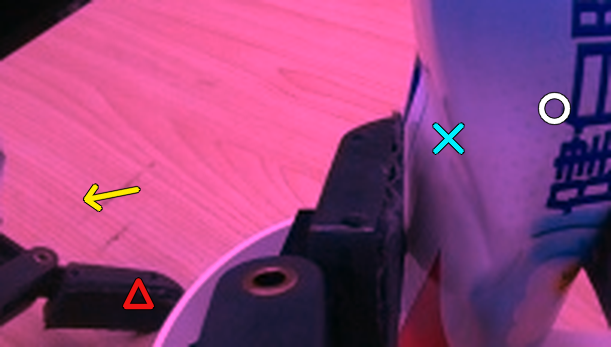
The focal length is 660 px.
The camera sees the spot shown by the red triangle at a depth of 10 inches.
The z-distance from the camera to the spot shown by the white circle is 3 inches.
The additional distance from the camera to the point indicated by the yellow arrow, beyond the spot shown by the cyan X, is 10 inches.
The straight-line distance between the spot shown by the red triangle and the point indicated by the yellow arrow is 4 inches.
